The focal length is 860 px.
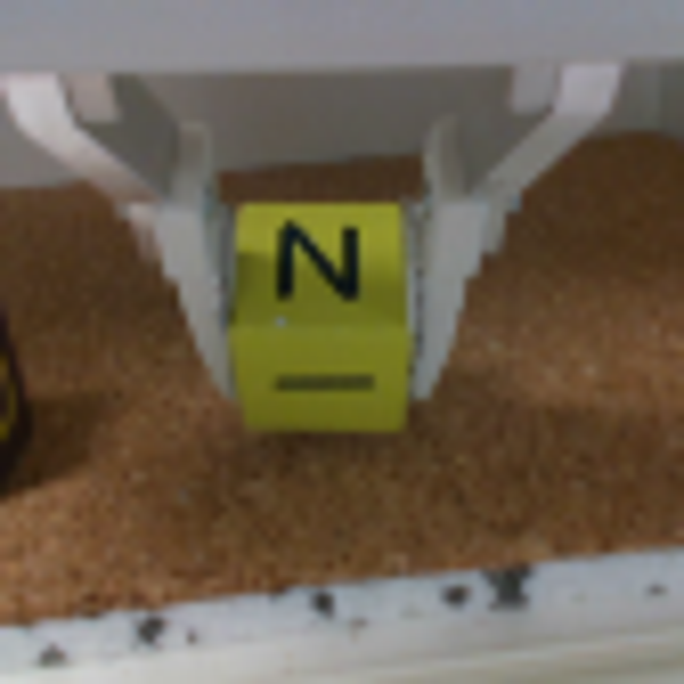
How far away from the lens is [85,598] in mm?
145

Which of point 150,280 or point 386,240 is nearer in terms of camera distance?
point 386,240

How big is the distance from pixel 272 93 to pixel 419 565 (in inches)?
11.16

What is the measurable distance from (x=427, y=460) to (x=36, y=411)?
93 mm

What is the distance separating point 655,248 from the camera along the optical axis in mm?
281

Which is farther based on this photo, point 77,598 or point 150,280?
point 150,280

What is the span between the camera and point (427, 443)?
18.0 centimetres

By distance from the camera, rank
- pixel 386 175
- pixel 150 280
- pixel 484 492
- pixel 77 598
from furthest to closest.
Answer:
pixel 386 175 > pixel 150 280 > pixel 484 492 > pixel 77 598

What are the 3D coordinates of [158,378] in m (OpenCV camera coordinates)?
(-0.047, 0.009, 0.212)

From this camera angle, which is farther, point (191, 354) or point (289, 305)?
point (191, 354)

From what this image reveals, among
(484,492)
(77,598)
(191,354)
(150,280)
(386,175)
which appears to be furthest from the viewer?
(386,175)

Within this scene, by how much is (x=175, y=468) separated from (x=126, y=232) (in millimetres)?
162

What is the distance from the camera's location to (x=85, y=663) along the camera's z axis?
0.140 metres

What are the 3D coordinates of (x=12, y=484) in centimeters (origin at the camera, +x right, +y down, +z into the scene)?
(-6.8, 2.9, 17.5)

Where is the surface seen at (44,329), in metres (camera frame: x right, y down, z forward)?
(-0.086, -0.004, 0.242)

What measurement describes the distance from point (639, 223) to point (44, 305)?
0.654 ft

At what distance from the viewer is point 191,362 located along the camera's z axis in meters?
0.218

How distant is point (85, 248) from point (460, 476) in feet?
0.609

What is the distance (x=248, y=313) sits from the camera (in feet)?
0.540

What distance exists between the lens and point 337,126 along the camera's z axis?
39.3cm

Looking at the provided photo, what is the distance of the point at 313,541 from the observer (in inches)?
6.08

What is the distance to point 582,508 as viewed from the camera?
0.160 meters

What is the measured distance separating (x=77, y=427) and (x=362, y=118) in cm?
24.4
